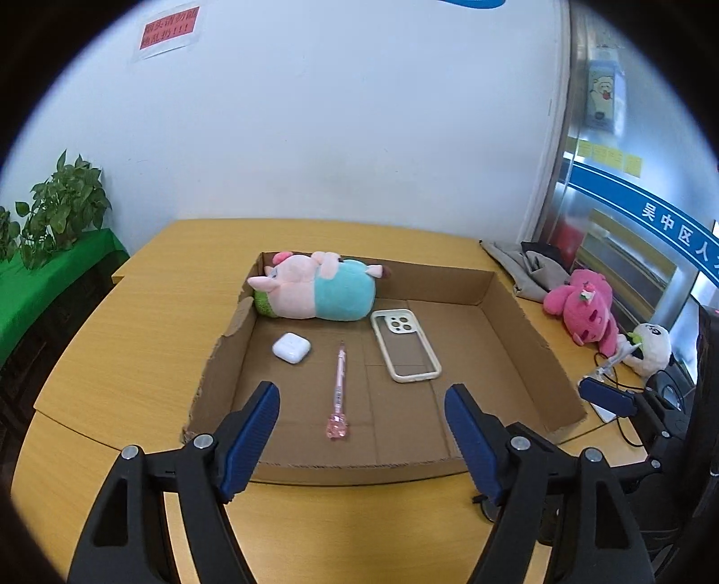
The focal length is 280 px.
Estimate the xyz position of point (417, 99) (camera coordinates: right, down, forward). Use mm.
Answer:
(171, -651, 654)

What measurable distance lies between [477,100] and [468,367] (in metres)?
0.85

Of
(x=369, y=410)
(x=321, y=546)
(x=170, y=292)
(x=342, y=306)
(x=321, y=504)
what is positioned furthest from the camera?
(x=170, y=292)

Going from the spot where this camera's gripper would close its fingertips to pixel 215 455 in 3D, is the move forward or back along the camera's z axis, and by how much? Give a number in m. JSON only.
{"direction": "back", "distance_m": 0.062}

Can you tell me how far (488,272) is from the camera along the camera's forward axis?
0.51 metres

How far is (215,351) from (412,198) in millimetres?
799

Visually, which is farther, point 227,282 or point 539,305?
point 539,305

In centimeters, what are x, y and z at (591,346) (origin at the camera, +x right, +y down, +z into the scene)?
(56.4, 8.7, 50.1)

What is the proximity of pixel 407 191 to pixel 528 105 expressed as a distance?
59.5 centimetres

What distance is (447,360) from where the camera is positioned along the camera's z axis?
0.41 metres

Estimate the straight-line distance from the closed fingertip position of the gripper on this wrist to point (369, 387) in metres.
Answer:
0.23

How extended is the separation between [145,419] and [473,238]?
108.3cm

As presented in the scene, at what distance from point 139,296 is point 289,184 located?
1.856 ft

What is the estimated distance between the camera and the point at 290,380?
1.118 ft

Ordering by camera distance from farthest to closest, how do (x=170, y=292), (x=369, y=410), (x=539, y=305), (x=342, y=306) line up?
(x=539, y=305) > (x=170, y=292) > (x=342, y=306) > (x=369, y=410)

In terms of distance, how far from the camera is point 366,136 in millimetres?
723

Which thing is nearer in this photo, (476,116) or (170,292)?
(170,292)

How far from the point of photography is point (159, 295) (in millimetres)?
446

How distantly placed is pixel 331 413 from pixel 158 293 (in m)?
0.43

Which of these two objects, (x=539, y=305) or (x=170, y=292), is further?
(x=539, y=305)

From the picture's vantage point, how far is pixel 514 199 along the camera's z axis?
2.874 ft

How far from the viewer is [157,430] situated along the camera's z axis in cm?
24.3

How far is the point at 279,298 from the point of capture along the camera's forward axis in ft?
1.27

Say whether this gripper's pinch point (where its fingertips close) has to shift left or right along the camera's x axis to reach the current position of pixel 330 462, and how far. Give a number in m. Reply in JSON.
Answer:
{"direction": "left", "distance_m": 0.033}

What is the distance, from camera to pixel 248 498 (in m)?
0.21

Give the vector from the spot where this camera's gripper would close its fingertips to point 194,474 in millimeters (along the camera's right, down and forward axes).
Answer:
(-47, 12, -73)

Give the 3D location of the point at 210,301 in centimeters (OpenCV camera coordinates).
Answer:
(-27.8, -1.8, 45.7)
